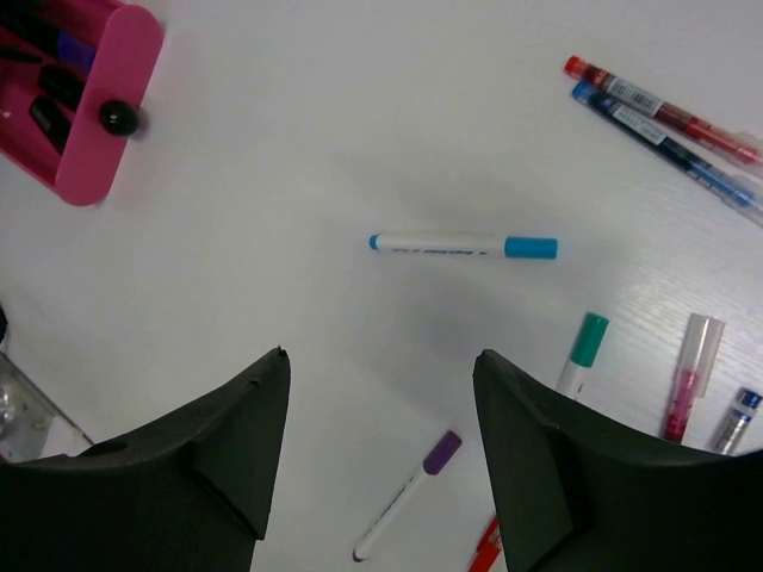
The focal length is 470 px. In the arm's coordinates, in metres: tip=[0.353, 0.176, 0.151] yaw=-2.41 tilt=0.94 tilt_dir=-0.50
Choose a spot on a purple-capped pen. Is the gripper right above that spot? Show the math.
Purple-capped pen: pixel (438, 458)
Where the gripper would land: (491, 327)
Error right in the image ≈ -0.036 m
Error up in the image ≈ -0.086 m
Image right, in the arm's axes = (cos(yaw), sin(yaw)) = (cos(-2.41), sin(-2.41)) = (-0.744, -0.668)
Image up, in the arm's axes = (-sin(yaw), cos(yaw)) = (0.668, -0.744)
Move = error right · image right + error up · image up = -0.036 · (-0.744, -0.668) + (-0.086) · (0.668, -0.744) = (-0.031, 0.088) m
Target = tip + move = (0.353, 0.176) + (-0.031, 0.088) = (0.322, 0.264) m
Length of the move = √((-0.031)² + 0.088²) = 0.093 m
Lined up (within 0.02 m)? 0.093 ≥ 0.02, so no
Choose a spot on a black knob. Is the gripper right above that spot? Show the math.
Black knob: pixel (117, 116)
Where the gripper would land: (491, 327)
Error right in the image ≈ -0.300 m
Error up in the image ≈ 0.173 m
Image right, in the arm's axes = (cos(yaw), sin(yaw)) = (cos(-2.41), sin(-2.41)) = (-0.744, -0.668)
Image up, in the arm's axes = (-sin(yaw), cos(yaw)) = (0.668, -0.744)
Move = error right · image right + error up · image up = -0.300 · (-0.744, -0.668) + 0.173 · (0.668, -0.744) = (0.339, 0.072) m
Target = tip + move = (0.353, 0.176) + (0.339, 0.072) = (0.692, 0.248) m
Length of the move = √(0.339² + 0.072²) = 0.347 m
Lined up (within 0.02 m)? 0.347 ≥ 0.02, so no
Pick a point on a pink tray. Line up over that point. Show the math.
Pink tray: pixel (125, 35)
Where the gripper would land: (491, 327)
Error right in the image ≈ -0.283 m
Error up in the image ≈ 0.234 m
Image right, in the arm's axes = (cos(yaw), sin(yaw)) = (cos(-2.41), sin(-2.41)) = (-0.744, -0.668)
Image up, in the arm's axes = (-sin(yaw), cos(yaw)) = (0.668, -0.744)
Move = error right · image right + error up · image up = -0.283 · (-0.744, -0.668) + 0.234 · (0.668, -0.744) = (0.367, 0.015) m
Target = tip + move = (0.353, 0.176) + (0.367, 0.015) = (0.720, 0.191) m
Length of the move = √(0.367² + 0.015²) = 0.367 m
Lined up before the move (within 0.02 m)? 0.367 ≥ 0.02, so no
